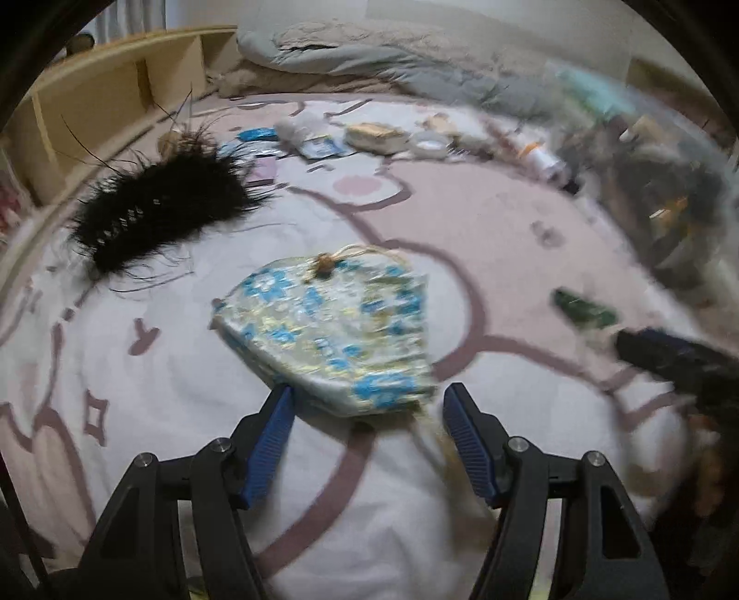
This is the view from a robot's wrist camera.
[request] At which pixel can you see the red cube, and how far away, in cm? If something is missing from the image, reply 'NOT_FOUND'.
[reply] NOT_FOUND
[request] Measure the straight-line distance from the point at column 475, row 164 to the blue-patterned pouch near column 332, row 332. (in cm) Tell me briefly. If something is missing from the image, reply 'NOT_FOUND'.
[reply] The distance is about 29.7 cm.
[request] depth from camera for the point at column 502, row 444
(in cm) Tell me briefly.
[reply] That's 7.3 cm.
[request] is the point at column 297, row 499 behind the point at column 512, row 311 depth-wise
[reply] Nope
